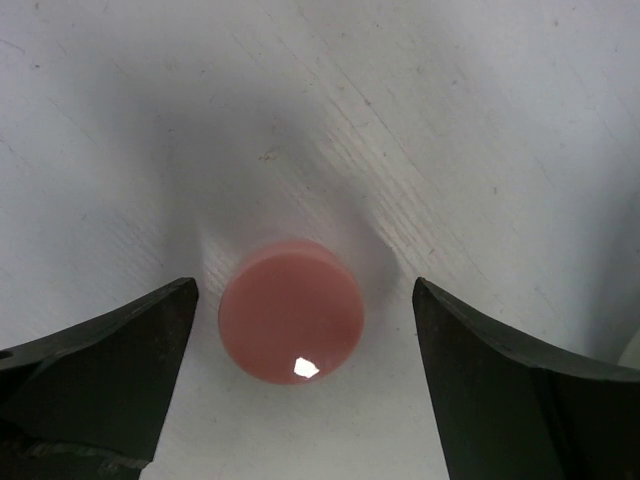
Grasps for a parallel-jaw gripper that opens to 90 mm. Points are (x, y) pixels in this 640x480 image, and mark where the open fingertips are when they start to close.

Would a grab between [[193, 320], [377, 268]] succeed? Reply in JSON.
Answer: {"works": true}

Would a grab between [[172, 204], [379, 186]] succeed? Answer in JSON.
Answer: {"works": false, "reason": "misses"}

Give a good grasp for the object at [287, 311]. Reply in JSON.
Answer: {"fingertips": [[192, 318], [383, 296]]}

